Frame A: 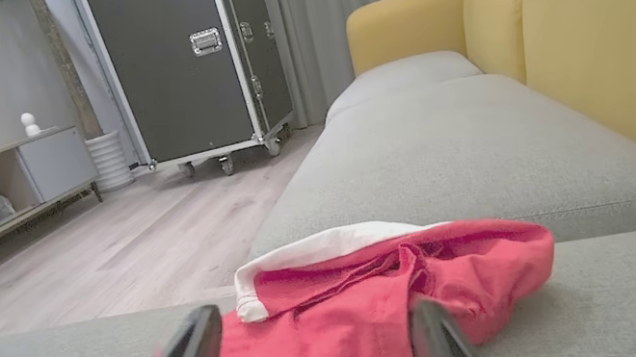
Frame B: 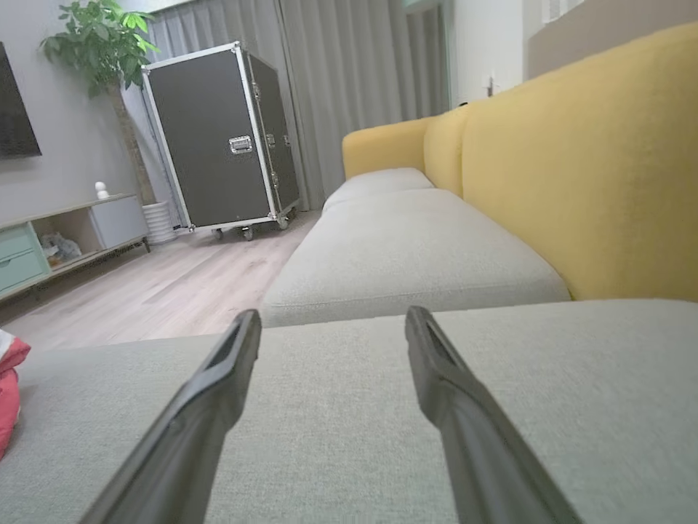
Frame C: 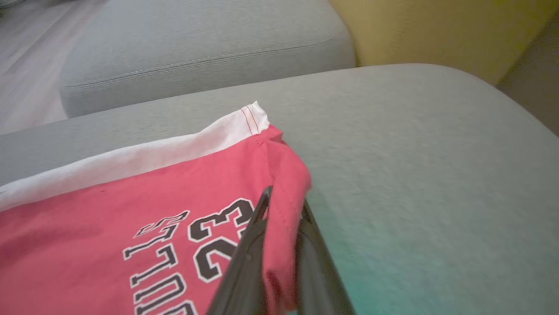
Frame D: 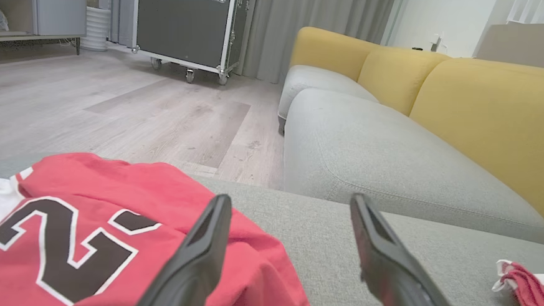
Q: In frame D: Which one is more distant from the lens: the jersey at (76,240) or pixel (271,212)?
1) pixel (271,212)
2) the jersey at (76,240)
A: 1) pixel (271,212)
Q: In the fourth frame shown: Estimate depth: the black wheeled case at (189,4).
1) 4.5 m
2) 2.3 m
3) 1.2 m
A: 2) 2.3 m
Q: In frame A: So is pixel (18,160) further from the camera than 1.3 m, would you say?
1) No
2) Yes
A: 2) Yes
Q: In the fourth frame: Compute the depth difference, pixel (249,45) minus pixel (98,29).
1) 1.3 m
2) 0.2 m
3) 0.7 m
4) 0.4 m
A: 3) 0.7 m
